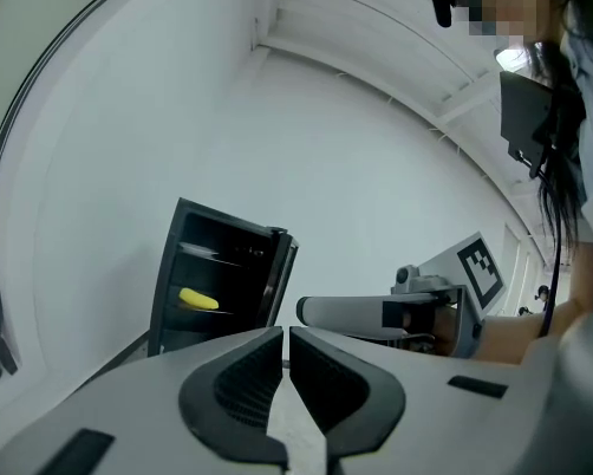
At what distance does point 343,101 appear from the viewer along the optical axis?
1.390 metres

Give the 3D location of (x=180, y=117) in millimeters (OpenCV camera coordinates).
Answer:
(-650, -684, 779)

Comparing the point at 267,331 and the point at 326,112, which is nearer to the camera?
the point at 267,331

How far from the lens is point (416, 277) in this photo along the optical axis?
168 mm

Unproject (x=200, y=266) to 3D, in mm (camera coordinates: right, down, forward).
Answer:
(-467, 142, 792)

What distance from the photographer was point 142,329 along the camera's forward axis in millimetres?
891

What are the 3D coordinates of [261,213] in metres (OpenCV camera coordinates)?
(-0.250, -0.175, 1.254)

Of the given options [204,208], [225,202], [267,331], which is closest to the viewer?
[267,331]

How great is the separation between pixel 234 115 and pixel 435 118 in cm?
202.8

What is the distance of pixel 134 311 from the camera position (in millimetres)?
798

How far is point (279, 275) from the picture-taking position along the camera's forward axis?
0.645 metres

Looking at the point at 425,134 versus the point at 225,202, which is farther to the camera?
the point at 425,134

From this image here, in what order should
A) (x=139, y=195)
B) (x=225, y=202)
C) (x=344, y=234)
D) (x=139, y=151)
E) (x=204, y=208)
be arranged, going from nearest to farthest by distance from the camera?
(x=204, y=208)
(x=139, y=151)
(x=139, y=195)
(x=225, y=202)
(x=344, y=234)

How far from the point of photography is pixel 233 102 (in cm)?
119.3

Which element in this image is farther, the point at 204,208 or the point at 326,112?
the point at 326,112

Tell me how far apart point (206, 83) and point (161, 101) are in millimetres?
454

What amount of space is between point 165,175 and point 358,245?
1438mm

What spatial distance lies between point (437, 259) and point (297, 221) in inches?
46.47

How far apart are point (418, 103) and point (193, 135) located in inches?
83.24

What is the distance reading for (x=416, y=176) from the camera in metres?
1.538

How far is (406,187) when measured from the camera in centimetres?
151.0

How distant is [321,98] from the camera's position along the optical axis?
1348mm

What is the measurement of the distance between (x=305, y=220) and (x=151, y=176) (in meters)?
1.019
